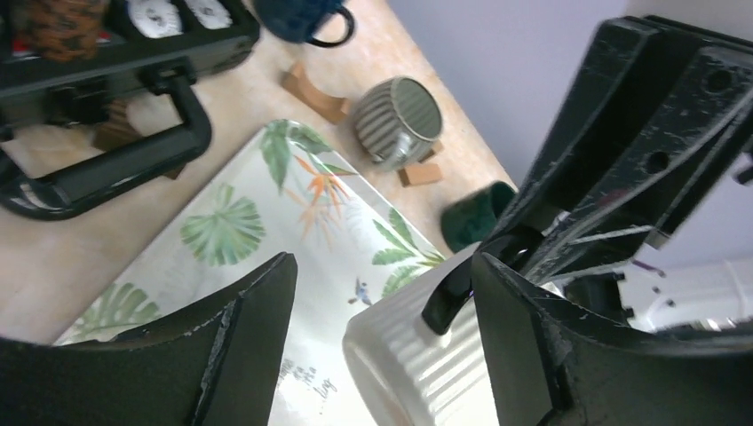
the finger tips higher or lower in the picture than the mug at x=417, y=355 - higher
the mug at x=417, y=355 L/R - right
